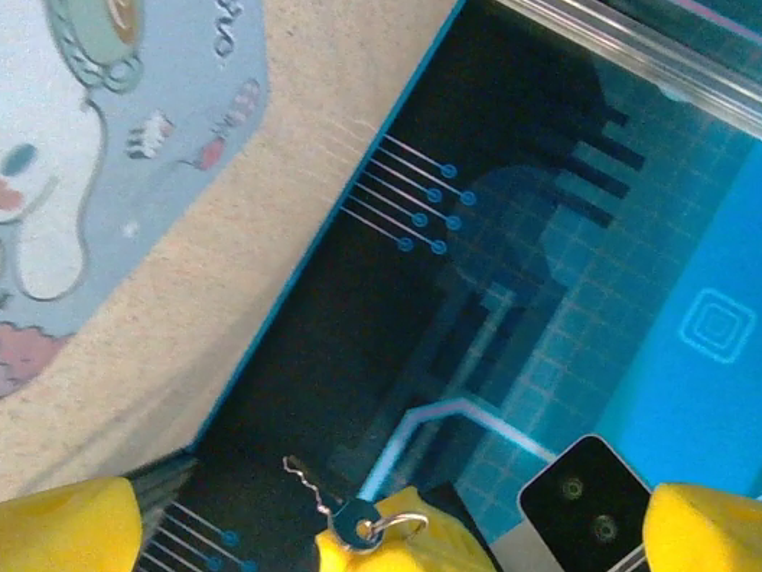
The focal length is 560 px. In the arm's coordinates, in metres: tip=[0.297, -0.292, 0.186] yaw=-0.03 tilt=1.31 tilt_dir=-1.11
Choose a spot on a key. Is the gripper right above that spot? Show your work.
Key: at (357, 525)
Going straight down, the gripper lands: left of the picture
Error right in the picture ≈ -0.019 m (as if seen from straight overhead; perspective puts the point's pixel right of the landing spot)
Error up in the picture ≈ -0.047 m
Picture right, in the arm's axes = (cos(yaw), sin(yaw)) = (cos(-0.03), sin(-0.03)) = (1.000, -0.030)
Picture up, in the arm's axes = (-sin(yaw), cos(yaw)) = (0.030, 1.000)
Move = error right × picture right + error up × picture up = -0.019 × (1.000, -0.030) + (-0.047) × (0.030, 1.000) = (-0.020, -0.046) m
Goal = tip + move = (0.297, -0.292) + (-0.020, -0.046) = (0.277, -0.338) m
Length of the move = √((-0.020)² + (-0.046)²) = 0.050 m
Lined up (within 0.02 m)? 0.050 ≥ 0.02, so no
